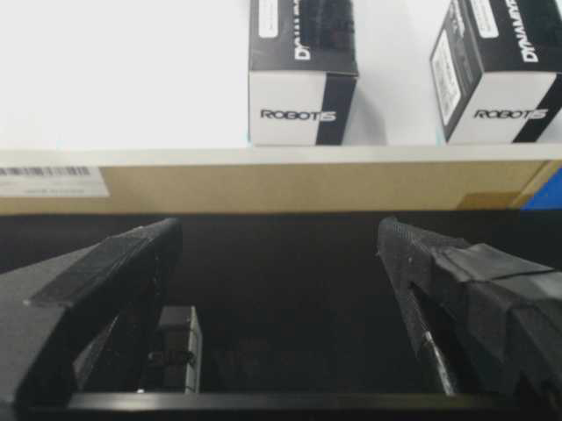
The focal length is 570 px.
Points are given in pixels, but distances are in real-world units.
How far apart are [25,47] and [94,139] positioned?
78mm

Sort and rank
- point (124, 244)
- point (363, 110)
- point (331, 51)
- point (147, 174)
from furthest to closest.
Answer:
point (147, 174) → point (363, 110) → point (331, 51) → point (124, 244)

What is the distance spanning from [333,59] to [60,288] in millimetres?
187

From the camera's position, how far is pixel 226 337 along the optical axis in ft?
1.168

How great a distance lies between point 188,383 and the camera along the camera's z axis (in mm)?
292

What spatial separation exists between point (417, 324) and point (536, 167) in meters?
0.267

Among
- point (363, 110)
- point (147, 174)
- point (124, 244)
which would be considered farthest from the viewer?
point (147, 174)

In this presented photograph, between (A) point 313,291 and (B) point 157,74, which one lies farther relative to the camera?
(A) point 313,291

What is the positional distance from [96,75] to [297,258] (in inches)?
6.68

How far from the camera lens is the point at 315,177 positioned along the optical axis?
362mm

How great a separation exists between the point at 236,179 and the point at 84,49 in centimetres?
11.6

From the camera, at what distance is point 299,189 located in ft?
1.226

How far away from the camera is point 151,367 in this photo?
0.951 ft

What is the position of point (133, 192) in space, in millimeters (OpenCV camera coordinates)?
(-94, -17, 371)

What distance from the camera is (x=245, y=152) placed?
11.66 inches

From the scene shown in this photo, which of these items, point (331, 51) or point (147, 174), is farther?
point (147, 174)

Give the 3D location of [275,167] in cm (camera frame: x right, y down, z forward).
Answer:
(-0.1, -3.1, 34.9)

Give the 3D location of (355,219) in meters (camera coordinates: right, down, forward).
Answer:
(0.054, 0.001, 0.401)

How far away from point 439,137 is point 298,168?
0.090m

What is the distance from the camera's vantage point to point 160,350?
0.964 feet

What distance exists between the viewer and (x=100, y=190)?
367mm

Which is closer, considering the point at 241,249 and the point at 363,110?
the point at 363,110

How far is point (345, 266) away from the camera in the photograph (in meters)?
0.382
